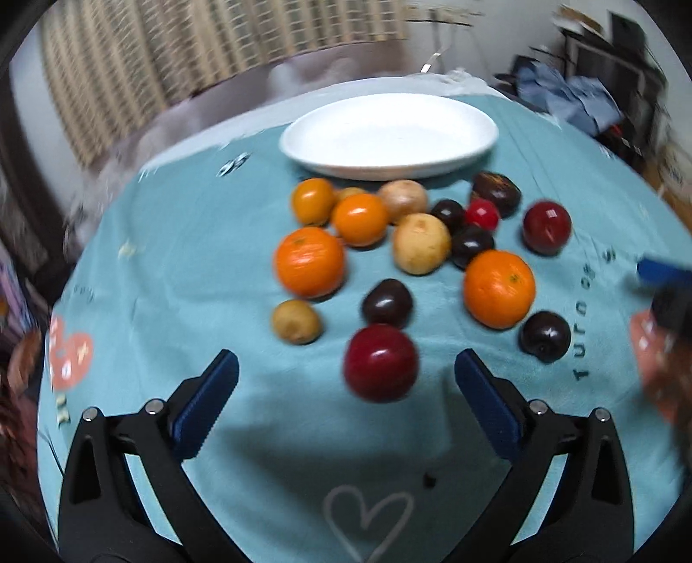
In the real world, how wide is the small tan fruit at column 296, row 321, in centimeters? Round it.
3 centimeters
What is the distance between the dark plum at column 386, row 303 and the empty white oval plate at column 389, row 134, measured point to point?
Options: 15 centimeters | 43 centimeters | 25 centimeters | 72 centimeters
25 centimeters
